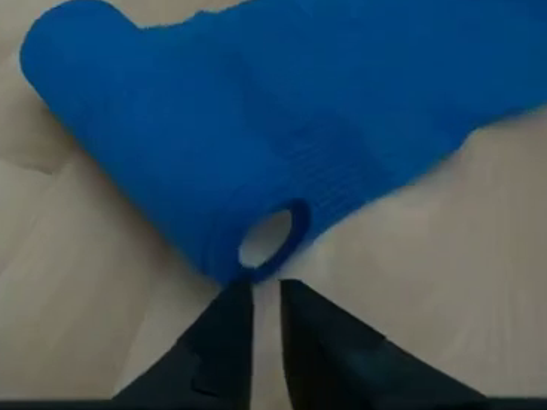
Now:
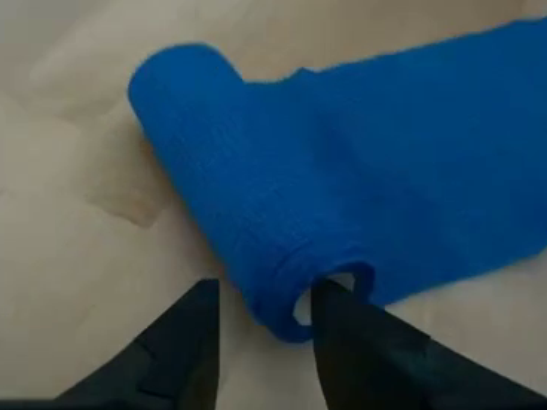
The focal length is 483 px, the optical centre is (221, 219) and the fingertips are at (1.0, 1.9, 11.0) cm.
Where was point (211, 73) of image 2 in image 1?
[106, 28]
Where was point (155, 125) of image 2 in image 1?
[54, 87]
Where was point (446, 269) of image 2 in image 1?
[366, 188]
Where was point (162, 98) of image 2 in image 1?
[59, 60]
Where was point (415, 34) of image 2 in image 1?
out of view
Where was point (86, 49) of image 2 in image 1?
out of view
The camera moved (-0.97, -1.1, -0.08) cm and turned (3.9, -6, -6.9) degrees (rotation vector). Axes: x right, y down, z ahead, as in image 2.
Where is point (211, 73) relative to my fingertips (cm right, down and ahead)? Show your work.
Match in image 1: (106, 28)
Lens distortion: small
Without the rotation = (106, 28) rotated by (-3.9, 6, 6.9) degrees = (181, 59)
Shift in x = 181 − 211 = -30 px
Pixels from centre = 181 − 221 = -40 px
Depth = (focal length × move right − pixels from centre × move ahead) / shift = (483 × (-0.97) − (-40) × (-0.08)) / (-30) = (-468.51 − 3.2) / (-30) = -471.71 / (-30) = 15.7 cm
Right of the camera = (x − centre x) × depth / focal length = (211 − 221) × 15.7 / 483 = -0.3 cm
Down from the camera = (y − centre y) × depth / focal length = (73 − 219) × 15.7 / 483 = -4.7 cm
From the fingertips = (right, down, depth) − fingertips = (-0.3, -4.7, 15.7) − (1.0, 1.9, 11.0) = (-1.3, -6.6, 4.7) cm
Is that point where the fingertips would close? no
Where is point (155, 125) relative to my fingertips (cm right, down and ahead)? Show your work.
Match in image 1: (54, 87)
Lens distortion: small
Without the rotation = (54, 87) rotated by (-3.9, 6, 6.9) degrees = (125, 110)
Shift in x = 125 − 155 = -30 px
Pixels from centre = 125 − 221 = -96 px
Depth = (focal length × move right − pixels from centre × move ahead) / shift = (483 × (-0.97) − (-96) × (-0.08)) / (-30) = (-468.51 − 7.68) / (-30) = -476.19 / (-30) = 15.9 cm
Right of the camera = (x − centre x) × depth / focal length = (155 − 221) × 15.9 / 483 = -2.2 cm
Down from the camera = (y − centre y) × depth / focal length = (125 − 219) × 15.9 / 483 = -3.1 cm
From the fingertips = (right, down, depth) − fingertips = (-2.2, -3.1, 15.9) − (1.0, 1.9, 11.0) = (-3.2, -5.0, 4.9) cm
Is that point where the fingertips would close? no
